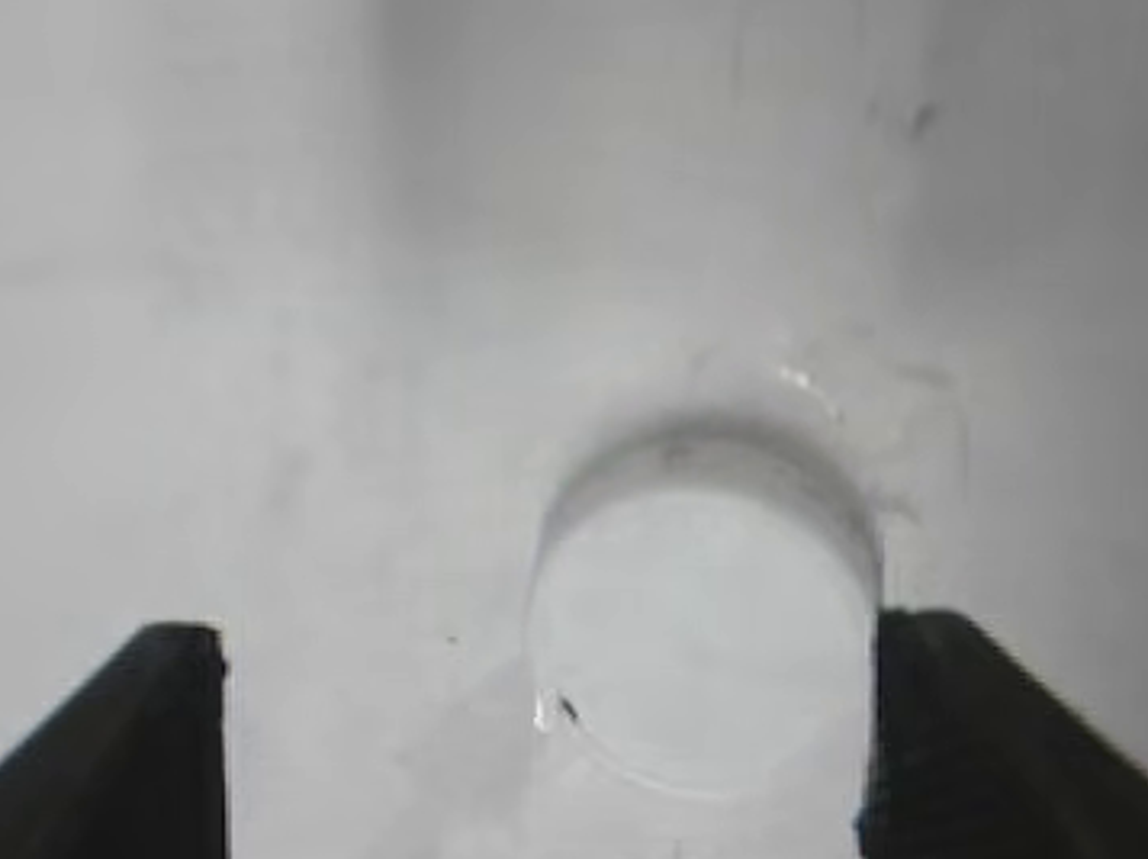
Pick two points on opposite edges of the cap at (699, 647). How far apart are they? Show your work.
True size ≈ 4.0 cm
Endpoints: (689, 791), (715, 435)
Size in the image = √((715 - 689)² + (791 - 435)²) = 357 px
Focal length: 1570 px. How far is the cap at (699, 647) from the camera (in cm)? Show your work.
Depth = focal length × true size / size in the image = 1570 × 4.0 / 357 = 17.6 cm
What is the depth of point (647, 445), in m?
0.167
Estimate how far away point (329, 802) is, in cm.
19.2
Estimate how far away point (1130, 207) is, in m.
0.151
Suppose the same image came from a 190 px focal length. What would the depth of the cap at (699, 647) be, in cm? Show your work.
Depth = focal length × true size / size in the image = 190 × 4.0 / 357 = 2.1 cm
